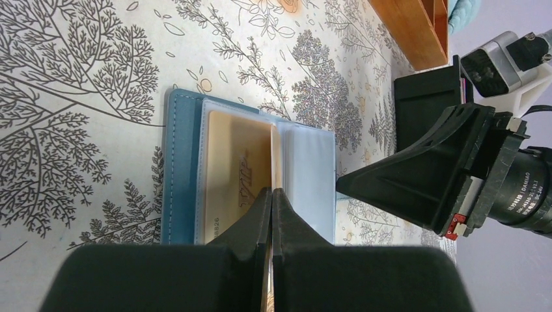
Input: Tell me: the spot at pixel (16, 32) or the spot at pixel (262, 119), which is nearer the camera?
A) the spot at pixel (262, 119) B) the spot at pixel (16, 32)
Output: B)
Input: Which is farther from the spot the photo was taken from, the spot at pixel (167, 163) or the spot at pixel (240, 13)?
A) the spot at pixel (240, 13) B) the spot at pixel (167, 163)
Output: A)
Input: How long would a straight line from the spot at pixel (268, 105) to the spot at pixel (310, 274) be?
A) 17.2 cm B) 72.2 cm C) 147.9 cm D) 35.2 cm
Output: A)
